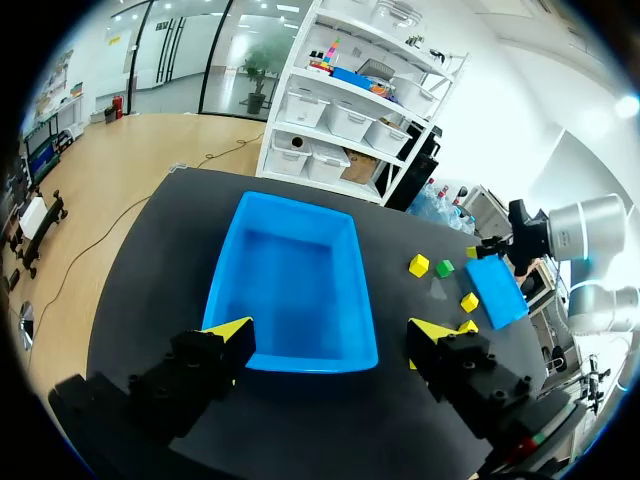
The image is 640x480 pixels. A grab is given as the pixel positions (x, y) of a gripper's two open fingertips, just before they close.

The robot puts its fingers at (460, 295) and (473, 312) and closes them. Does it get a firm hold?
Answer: Yes

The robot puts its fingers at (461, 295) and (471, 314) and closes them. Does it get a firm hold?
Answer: Yes

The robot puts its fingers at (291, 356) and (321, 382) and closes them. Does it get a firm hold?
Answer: No

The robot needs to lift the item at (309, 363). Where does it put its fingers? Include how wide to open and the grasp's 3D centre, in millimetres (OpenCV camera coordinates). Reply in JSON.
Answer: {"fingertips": [[213, 262], [239, 268]], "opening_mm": 33, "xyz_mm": [-121, 24, 225]}

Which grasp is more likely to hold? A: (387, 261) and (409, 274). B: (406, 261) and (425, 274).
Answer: B

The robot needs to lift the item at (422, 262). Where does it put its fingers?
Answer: [[402, 258], [429, 274]]

